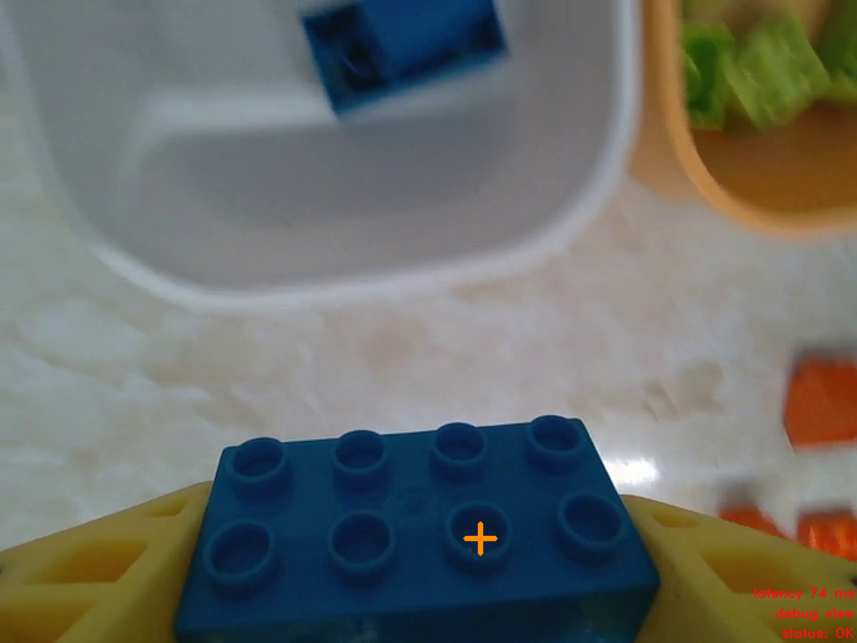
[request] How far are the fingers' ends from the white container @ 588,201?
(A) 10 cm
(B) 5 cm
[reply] A
